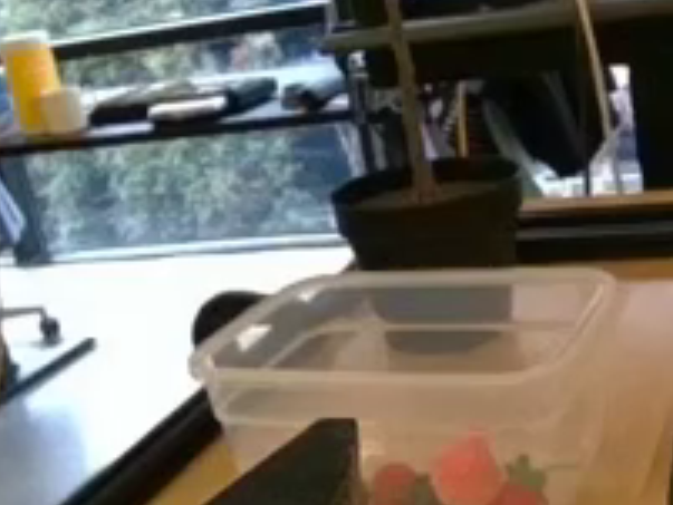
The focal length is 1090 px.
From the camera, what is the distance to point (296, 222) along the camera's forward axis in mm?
3398

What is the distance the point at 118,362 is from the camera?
3.204 meters

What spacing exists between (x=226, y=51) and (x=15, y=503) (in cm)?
161.8

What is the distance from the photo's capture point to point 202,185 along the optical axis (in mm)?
3465

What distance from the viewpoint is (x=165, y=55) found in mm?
3537

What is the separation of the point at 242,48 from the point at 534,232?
2.744 metres

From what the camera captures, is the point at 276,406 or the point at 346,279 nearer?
the point at 276,406

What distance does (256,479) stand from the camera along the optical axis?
0.294 feet

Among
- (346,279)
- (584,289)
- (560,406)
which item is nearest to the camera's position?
(560,406)

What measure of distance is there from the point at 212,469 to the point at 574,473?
200mm

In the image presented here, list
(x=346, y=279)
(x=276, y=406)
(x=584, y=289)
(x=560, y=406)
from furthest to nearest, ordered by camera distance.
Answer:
(x=346, y=279)
(x=584, y=289)
(x=276, y=406)
(x=560, y=406)

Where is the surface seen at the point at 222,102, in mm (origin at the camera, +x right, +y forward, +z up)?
(-228, 2251, 306)

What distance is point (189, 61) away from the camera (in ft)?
11.552

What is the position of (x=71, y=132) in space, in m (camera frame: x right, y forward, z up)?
(-0.541, 2.299, 0.247)

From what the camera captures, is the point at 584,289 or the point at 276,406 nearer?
the point at 276,406

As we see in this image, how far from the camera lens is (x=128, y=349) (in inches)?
129.44

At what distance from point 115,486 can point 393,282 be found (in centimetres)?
16.9

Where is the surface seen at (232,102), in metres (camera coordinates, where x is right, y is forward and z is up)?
(-0.207, 2.248, 0.306)

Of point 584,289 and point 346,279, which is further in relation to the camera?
point 346,279

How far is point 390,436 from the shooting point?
0.439 m

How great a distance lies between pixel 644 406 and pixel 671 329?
0.101 meters

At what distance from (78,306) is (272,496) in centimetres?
354.4

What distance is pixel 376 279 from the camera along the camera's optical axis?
1.819 feet
